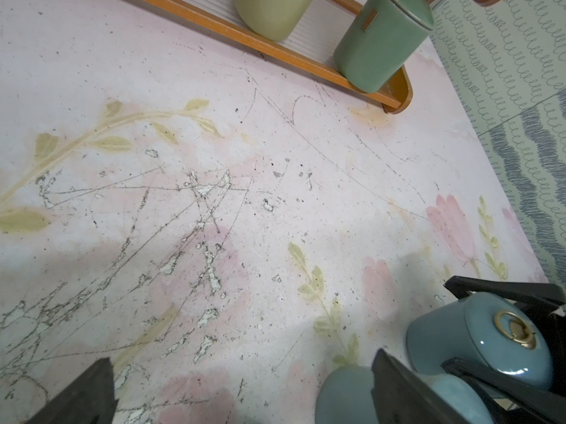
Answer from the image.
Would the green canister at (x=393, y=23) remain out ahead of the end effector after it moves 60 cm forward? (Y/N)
N.
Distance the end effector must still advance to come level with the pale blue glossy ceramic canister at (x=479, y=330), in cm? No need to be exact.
Looks like 9 cm.
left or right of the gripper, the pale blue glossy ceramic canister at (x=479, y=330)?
Going by the photo, right.
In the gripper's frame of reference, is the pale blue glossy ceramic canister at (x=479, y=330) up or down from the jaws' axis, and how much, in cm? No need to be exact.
The gripper should go 8 cm down.
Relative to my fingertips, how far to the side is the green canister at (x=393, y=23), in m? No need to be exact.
About 0.16 m to the right.
